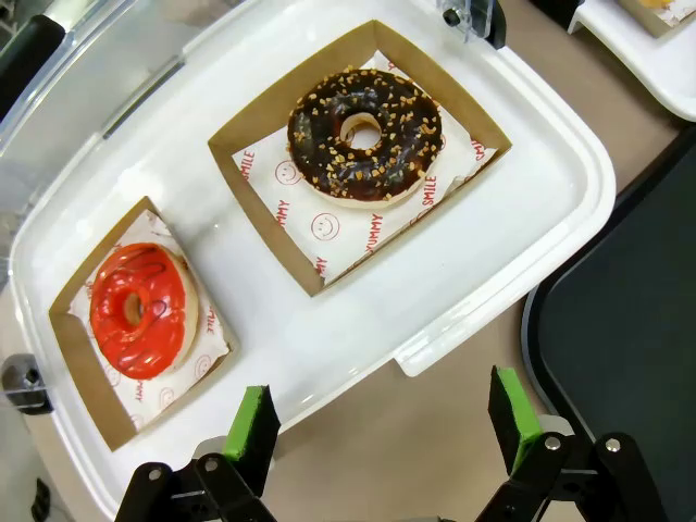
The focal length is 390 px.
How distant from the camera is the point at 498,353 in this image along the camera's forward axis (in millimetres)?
226

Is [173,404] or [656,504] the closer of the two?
[656,504]

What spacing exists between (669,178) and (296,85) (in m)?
0.27

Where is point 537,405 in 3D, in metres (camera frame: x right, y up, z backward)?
(0.112, -0.076, -0.217)

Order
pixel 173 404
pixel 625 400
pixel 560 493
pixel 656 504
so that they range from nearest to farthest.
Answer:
pixel 656 504
pixel 560 493
pixel 625 400
pixel 173 404

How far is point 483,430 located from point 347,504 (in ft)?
0.34

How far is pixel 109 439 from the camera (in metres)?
0.23

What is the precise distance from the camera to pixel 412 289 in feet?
0.77

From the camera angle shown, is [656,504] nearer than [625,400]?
Yes

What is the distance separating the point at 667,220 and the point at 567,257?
0.10m

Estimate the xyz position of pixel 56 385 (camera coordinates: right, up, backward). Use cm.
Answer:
(-26.3, -9.1, -26.6)

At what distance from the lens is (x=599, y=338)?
0.694 ft

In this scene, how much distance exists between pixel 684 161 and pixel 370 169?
23.5cm

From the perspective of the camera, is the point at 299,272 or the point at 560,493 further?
the point at 299,272

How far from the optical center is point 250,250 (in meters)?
0.26

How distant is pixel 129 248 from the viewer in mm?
242

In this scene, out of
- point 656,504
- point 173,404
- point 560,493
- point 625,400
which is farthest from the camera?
point 173,404

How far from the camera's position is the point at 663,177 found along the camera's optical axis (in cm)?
20.9

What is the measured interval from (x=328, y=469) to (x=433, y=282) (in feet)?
0.46

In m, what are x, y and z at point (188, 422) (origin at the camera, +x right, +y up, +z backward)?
(-0.122, -0.103, -0.256)

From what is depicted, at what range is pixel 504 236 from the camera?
8.91 inches

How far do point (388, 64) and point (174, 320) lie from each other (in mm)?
222

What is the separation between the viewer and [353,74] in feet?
0.72
